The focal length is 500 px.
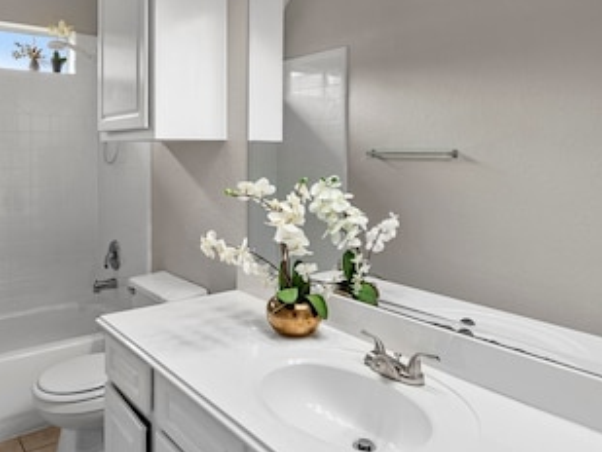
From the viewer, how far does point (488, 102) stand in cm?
116

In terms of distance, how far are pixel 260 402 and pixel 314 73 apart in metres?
0.98

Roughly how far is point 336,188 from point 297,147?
11.7 inches

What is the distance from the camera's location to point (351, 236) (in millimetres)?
1406

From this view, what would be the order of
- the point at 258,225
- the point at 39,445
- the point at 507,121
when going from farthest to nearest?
the point at 39,445
the point at 258,225
the point at 507,121

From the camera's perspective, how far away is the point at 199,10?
5.97 ft

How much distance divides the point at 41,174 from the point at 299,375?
2629 mm

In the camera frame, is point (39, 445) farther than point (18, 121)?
No

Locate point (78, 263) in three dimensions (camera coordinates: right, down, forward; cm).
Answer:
(-155, 24, 342)

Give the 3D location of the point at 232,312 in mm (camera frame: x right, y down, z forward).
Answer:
(-237, 276, 1719)

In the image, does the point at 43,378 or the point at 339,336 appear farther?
the point at 43,378

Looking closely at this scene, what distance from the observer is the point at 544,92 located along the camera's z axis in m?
1.07

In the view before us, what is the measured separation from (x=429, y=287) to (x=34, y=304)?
2.85m

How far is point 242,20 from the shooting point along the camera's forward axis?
1.82 meters

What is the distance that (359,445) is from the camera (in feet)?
4.01

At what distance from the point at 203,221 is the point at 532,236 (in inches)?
55.0

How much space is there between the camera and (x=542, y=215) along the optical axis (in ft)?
3.65

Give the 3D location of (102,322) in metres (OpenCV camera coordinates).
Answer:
(-0.63, 0.29, 1.59)

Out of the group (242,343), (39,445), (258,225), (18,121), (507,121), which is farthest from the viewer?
(18,121)

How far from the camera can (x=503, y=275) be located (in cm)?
120

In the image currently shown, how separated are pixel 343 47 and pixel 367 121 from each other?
0.25 metres

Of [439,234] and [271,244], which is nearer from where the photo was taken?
[439,234]

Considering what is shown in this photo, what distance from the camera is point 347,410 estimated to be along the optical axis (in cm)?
130
